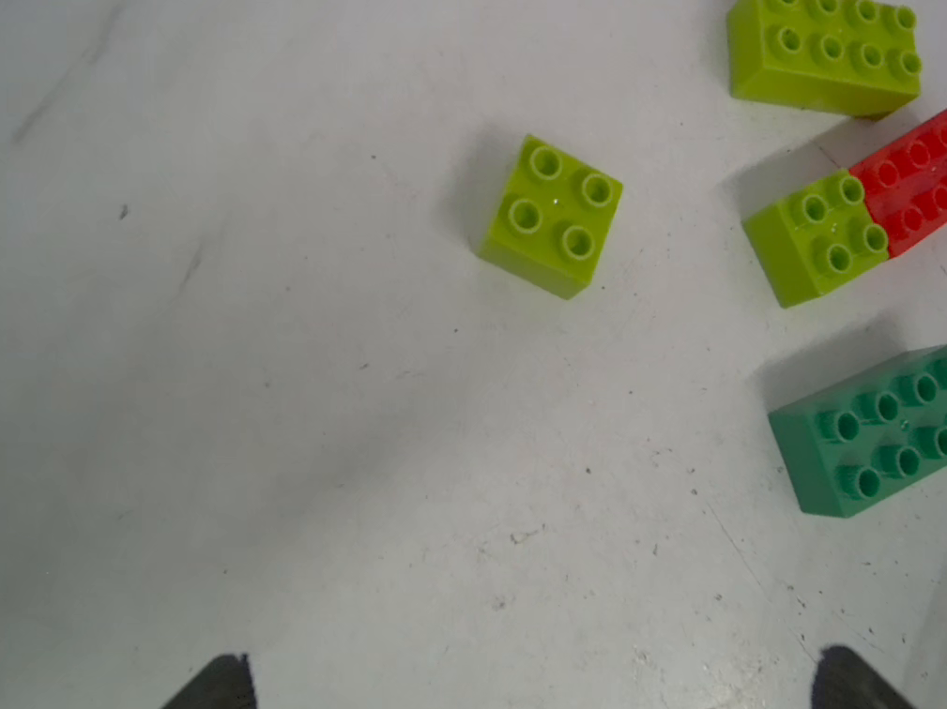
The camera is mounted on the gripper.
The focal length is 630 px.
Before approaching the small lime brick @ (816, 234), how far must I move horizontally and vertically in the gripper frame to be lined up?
right 9.3 centimeters / up 2.0 centimeters
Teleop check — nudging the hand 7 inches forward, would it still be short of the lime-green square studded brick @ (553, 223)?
no
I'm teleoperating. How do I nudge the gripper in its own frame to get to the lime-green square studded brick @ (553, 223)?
right 1.0 centimeters / up 3.0 centimeters / forward 10.7 centimeters
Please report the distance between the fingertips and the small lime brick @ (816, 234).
around 15.8 centimeters
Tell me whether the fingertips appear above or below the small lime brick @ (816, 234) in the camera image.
below
